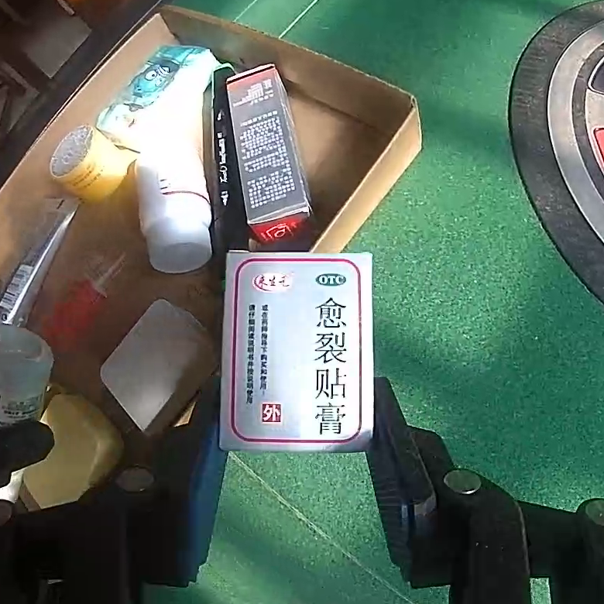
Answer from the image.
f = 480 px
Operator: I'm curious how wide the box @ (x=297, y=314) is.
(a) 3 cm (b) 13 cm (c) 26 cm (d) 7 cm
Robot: (a) 3 cm
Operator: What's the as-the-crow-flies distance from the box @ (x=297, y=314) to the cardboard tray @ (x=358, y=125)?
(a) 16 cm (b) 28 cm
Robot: (a) 16 cm
